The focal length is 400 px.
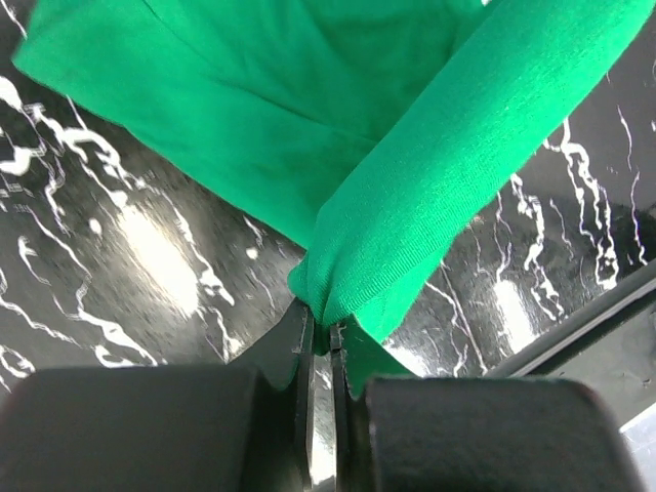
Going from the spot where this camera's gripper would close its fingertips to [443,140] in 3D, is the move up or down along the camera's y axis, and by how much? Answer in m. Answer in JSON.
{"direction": "up", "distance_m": 0.055}

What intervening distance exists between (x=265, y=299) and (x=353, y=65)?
0.154 meters

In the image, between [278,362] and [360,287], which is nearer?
[278,362]

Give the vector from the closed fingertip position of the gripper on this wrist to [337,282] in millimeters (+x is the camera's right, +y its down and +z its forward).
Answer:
(4, -9, -23)

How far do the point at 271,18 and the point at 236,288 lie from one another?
15.8 centimetres

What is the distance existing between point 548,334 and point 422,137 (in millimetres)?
290

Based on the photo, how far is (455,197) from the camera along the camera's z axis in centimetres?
13.2

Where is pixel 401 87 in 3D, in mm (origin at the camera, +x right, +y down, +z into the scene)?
(42, -95, 233)

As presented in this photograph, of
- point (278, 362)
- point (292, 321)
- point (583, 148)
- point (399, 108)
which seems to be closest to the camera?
point (278, 362)

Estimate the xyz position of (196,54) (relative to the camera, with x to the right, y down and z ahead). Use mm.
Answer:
(-69, -101, 205)

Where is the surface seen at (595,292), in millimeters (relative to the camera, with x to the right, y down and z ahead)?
(233, 38, 347)

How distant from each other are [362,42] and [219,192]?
0.117 metres

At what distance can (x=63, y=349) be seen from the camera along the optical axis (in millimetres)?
240

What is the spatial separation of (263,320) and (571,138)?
10.26 inches

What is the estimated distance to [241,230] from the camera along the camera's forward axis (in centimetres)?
24.8

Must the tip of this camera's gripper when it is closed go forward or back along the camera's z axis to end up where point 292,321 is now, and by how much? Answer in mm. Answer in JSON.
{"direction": "back", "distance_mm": 40}

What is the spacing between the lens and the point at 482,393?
0.034 metres

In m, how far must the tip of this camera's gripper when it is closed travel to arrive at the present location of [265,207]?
0.102

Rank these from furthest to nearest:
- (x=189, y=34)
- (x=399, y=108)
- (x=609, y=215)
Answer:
(x=609, y=215)
(x=399, y=108)
(x=189, y=34)

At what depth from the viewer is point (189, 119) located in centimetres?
21.2

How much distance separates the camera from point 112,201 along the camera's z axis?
0.224m

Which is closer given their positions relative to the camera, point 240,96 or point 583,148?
point 240,96

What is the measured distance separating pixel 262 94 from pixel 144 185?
0.278ft

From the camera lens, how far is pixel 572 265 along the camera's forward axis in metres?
0.331

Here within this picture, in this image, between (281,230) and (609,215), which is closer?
(281,230)

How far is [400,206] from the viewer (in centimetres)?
12.9

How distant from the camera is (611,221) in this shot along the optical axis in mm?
329
